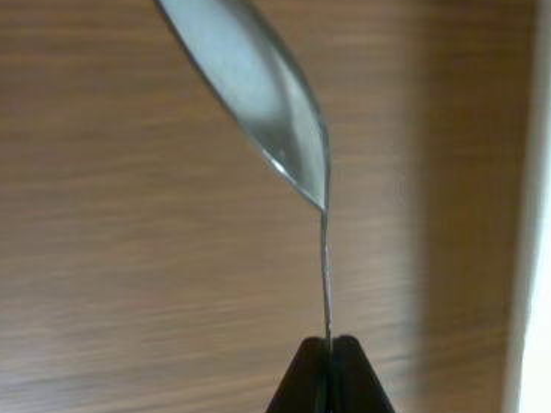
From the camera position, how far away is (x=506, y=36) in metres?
0.195

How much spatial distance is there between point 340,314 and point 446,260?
5.7 centimetres

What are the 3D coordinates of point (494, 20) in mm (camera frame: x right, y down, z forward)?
(92, -78, 192)

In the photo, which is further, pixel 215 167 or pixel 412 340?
pixel 412 340

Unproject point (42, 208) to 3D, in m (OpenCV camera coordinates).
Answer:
(-0.086, 0.000, 0.193)

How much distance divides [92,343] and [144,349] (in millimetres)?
21

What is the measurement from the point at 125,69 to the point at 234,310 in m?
0.107

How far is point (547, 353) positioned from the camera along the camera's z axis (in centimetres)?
25.1

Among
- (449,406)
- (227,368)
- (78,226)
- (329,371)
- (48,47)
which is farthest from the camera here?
(449,406)

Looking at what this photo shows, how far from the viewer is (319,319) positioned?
22.5 cm

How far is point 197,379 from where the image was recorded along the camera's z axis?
0.226 metres

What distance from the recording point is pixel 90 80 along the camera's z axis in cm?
18.1

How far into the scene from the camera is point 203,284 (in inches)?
8.34

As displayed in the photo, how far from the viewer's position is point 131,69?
0.182m

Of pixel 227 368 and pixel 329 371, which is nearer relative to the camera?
pixel 329 371

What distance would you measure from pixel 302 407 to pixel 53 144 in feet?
0.506

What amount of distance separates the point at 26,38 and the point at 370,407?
0.555 feet

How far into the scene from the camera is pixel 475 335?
9.51 inches

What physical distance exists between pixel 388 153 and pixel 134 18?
0.363 ft

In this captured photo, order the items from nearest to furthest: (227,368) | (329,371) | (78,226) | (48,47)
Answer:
1. (329,371)
2. (48,47)
3. (78,226)
4. (227,368)

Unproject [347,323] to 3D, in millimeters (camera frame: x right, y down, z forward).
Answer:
(34, 55, 228)

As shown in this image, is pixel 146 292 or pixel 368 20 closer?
pixel 368 20

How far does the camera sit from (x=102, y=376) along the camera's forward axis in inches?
8.61
